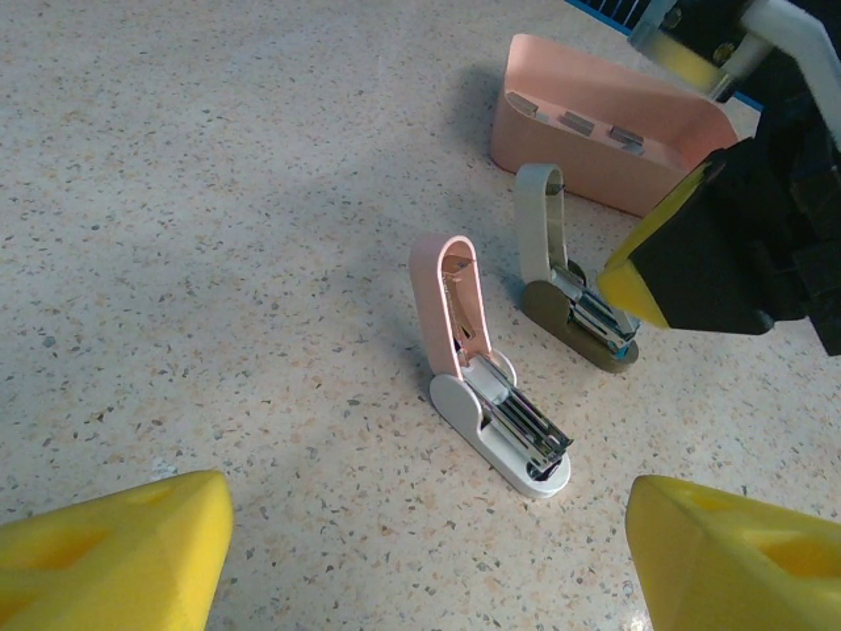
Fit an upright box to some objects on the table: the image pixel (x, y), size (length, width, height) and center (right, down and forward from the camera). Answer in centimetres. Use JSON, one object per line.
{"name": "pink and white stapler", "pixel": [473, 387], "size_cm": [9.6, 2.8, 6.6], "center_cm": [2.8, 2.1, 19.8]}

